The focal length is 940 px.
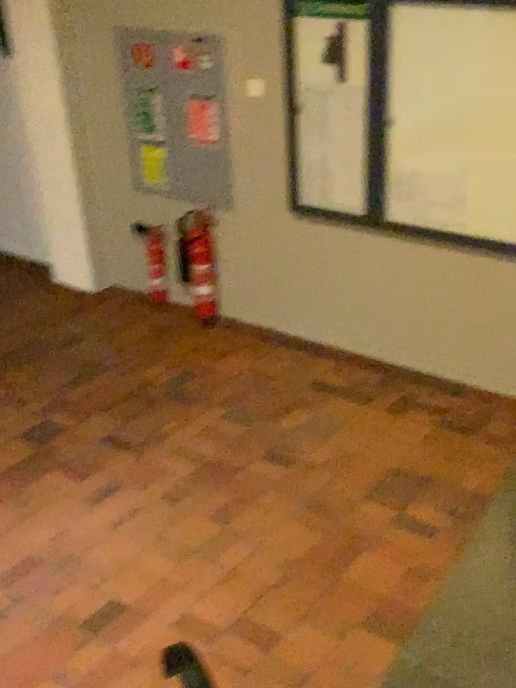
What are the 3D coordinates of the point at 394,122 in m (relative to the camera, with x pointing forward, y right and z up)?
(4.68, 0.67, 1.07)

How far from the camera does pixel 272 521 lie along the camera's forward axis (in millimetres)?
4153

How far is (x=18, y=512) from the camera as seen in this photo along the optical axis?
430 cm

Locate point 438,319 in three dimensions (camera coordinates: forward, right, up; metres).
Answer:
(4.98, 0.95, 0.12)

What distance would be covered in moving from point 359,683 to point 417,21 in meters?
2.91

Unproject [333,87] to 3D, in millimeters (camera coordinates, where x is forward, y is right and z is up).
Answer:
(4836, 380, 1282)

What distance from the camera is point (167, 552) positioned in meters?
4.01

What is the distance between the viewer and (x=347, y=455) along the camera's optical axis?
4.56m

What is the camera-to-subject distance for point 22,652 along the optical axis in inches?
138

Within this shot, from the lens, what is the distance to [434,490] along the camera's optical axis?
427cm

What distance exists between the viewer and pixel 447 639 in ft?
10.7

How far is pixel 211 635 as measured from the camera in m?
3.55

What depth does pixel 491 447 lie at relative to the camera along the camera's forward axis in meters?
4.53

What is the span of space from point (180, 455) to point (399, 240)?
1587 mm
